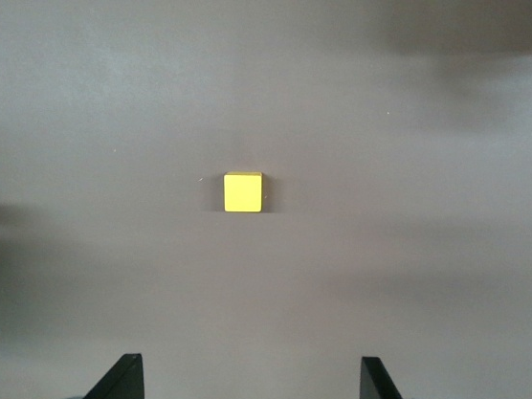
**In which direction and by how much should the end effector translate sideways to align with the yellow block?
1) left 3.6 centimetres
2) right 3.6 centimetres**
1

**Robot self-check: advance 20 centimetres in gripper direction; still short of the yellow block?
1) No
2) Yes**
2

**Based on the hand-eye camera, up or down to aim at the yellow block?
1) down
2) up**
2

